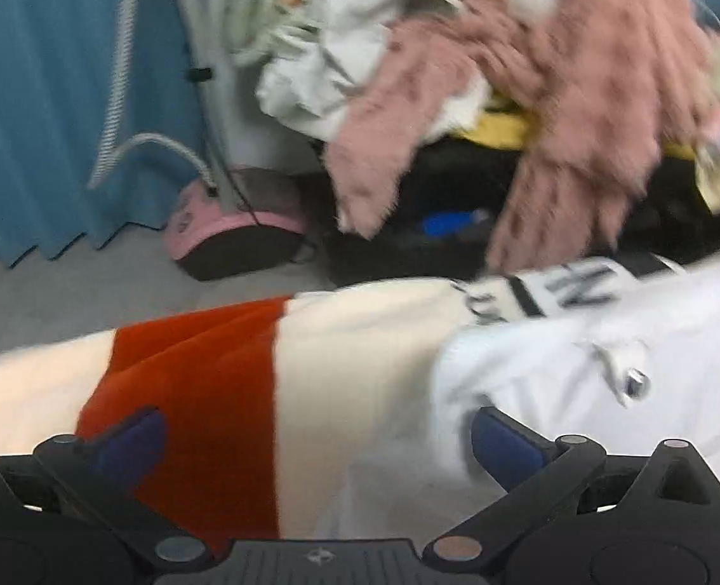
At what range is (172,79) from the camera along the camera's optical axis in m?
0.882

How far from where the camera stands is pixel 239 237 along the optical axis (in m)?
1.051

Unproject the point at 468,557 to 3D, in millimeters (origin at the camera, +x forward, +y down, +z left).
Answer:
(60, 38, -16)

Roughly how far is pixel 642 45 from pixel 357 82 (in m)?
0.439

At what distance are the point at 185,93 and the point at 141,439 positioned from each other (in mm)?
968

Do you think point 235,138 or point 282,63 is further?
point 235,138

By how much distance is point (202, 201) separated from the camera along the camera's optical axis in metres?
1.064

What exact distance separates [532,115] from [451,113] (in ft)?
0.430

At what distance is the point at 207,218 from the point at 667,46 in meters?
0.986

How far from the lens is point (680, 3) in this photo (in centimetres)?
54.7

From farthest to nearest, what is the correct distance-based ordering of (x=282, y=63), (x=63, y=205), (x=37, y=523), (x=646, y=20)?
(x=63, y=205)
(x=282, y=63)
(x=646, y=20)
(x=37, y=523)

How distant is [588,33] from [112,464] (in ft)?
2.360

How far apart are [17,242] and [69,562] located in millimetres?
1547

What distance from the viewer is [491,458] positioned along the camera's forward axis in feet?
0.395

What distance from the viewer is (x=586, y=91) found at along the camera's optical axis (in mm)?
574

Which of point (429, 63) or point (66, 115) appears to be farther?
point (66, 115)

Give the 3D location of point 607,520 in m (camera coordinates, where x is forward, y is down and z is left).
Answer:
(0.062, 0.036, -0.041)

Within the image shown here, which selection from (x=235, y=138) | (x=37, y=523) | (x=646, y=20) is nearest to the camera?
(x=37, y=523)

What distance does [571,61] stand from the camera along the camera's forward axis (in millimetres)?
579

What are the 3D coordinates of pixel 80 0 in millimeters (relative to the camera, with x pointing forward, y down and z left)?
(833, -714, 656)

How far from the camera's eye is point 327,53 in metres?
0.695

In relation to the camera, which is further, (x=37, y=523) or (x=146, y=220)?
(x=146, y=220)

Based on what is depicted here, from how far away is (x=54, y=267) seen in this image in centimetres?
123.2
